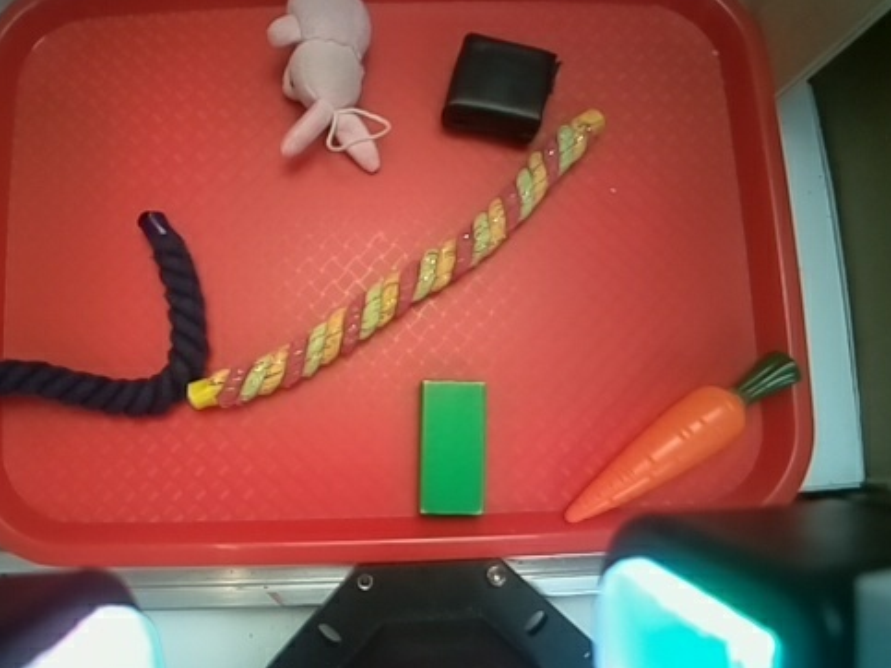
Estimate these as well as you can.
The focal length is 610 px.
How long is the green block (m)?

I make the green block about 0.062 metres.

I'd like the distance from the camera to the carrot. Report lengths in m.

It's 0.269 metres away.

Test: the black box width greater than 0.02 metres?

yes

Checking: how far is the black box from my camera right now (m)?

Around 0.287 metres.

What's the camera's distance to the red tray (m)?

That's 0.301 metres.

I'm curious how wide the green block is. Report lengths in m.

Somewhere near 0.030 metres.

